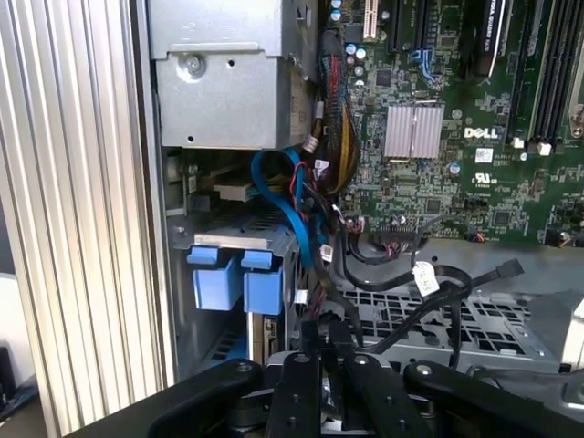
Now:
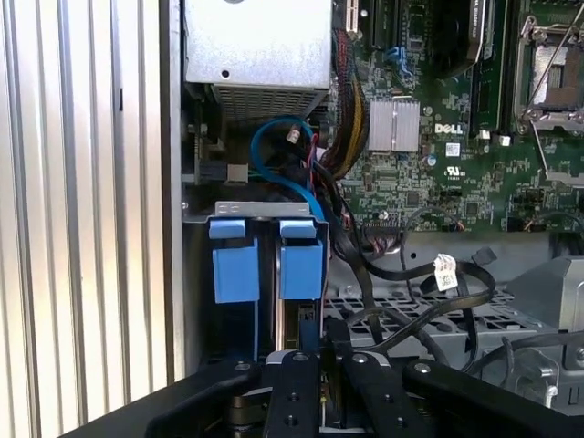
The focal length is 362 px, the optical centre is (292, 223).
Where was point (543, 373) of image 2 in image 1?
hidden
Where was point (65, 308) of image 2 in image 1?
[138, 273]
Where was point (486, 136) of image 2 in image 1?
[520, 145]
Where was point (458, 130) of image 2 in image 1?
[492, 135]
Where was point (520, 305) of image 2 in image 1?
[536, 326]
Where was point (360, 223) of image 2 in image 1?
[376, 225]
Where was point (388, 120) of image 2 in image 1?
[406, 127]
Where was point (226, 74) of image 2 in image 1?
[191, 139]
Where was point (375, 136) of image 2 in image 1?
[392, 143]
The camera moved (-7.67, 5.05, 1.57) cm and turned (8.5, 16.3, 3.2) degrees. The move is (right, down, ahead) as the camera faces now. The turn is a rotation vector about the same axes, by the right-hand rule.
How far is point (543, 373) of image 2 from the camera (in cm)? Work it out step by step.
Same point in image 1: hidden, so can't triangulate
Depth ≈ 19.8 cm
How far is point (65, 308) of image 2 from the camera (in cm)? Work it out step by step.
Same point in image 1: (138, 273)
Lens distortion: small
Corrected for the turn = (138, 273) rotated by (-8.5, -16.3, -3.2) degrees = (-9, 359)
Shift in x = -9 - 65 = -74 px
Pixels from centre = -9 - 292 = -301 px
Depth = (focal length * move right - pixels from centre * move ahead) / shift = (362 * (-7.67) - (-301) * 1.57) / (-74) = (-2776.54 - (-472.57)) / (-74) = -2303.97 / (-74) = 31.1 cm
